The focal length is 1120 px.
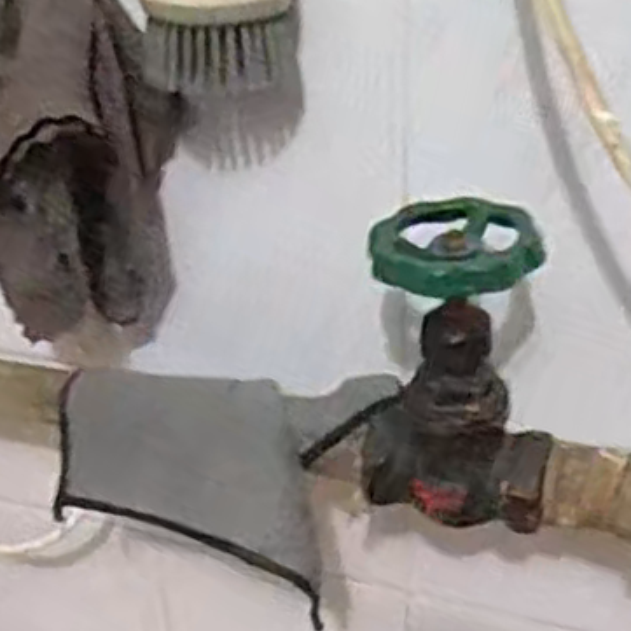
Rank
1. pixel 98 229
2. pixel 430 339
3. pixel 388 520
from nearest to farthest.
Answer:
pixel 430 339
pixel 98 229
pixel 388 520

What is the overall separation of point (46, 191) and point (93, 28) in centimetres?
6.9

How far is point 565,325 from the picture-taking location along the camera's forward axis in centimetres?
48.8

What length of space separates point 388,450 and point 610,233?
124 mm

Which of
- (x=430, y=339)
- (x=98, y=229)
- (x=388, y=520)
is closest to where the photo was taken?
(x=430, y=339)

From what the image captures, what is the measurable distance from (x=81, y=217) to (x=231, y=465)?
0.410ft

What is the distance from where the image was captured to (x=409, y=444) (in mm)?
444

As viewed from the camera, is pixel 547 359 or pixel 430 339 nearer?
pixel 430 339

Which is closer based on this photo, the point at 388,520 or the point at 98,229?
the point at 98,229

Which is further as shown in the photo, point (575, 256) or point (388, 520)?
point (388, 520)

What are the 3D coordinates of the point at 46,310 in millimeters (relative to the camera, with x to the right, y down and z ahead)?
(-124, -3, 508)

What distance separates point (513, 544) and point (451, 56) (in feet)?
0.780

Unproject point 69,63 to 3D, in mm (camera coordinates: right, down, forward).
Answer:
(-99, -101, 449)

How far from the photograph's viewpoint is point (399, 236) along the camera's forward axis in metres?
0.405

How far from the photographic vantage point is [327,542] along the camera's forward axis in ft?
1.968

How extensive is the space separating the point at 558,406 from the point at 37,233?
0.779 feet

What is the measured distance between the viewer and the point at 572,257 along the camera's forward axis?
0.475m

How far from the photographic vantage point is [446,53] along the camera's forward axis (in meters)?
0.448

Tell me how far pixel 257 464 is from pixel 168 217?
0.435 ft

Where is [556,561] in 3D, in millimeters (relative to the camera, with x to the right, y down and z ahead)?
(117, 120, 546)

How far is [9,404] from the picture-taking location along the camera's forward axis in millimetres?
568

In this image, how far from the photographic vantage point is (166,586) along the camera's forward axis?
0.668m

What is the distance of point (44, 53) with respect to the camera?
43.8cm
